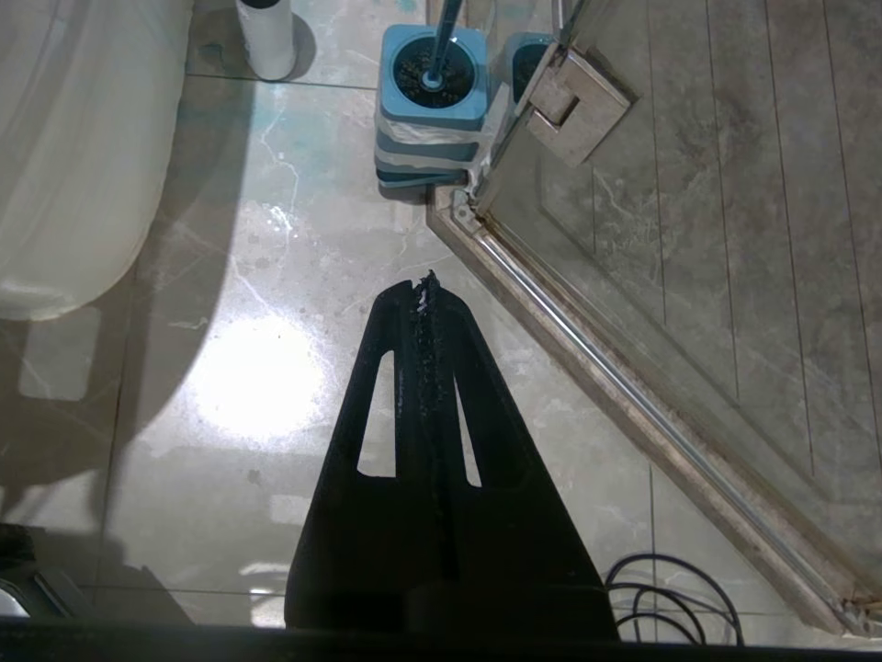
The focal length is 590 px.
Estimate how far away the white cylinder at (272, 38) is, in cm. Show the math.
Real size ~ 5.6 cm
Edge pixels: (244, 41), (293, 37)
Size in the image = sqrt((293 - 244)**2 + (41 - 37)**2) = 49 px
Distance = focal length * real size / size in the image = 590 * 5.6 / 49 = 67.4 cm
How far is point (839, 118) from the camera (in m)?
0.313
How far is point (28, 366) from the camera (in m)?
0.644
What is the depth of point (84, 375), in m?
0.644
